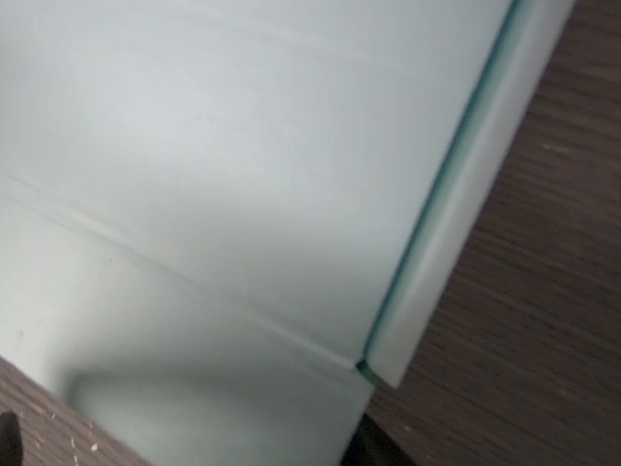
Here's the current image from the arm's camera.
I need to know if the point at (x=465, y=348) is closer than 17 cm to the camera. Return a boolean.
True
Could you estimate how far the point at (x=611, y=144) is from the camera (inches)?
Depth: 4.7 in.
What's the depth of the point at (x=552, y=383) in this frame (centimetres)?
It's roughly 12.5 cm from the lens.
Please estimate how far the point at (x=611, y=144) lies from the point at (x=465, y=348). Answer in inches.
They're about 2.2 in apart.
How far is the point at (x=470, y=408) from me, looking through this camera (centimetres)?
I'd say 12.7 cm.
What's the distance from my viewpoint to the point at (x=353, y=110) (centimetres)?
Roughly 7.7 cm from the viewpoint.
